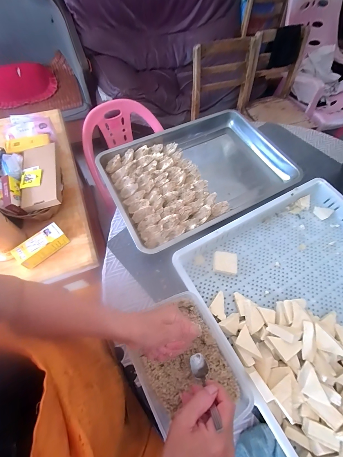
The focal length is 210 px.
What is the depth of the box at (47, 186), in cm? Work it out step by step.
Endpoints: (41, 146), (41, 209)
True size ≈ 19.5 cm
Size in the image = 209 - 146 = 63 px
Depth = focal length * true size / size in the image = 210 * 19.5 / 63 = 65.0 cm
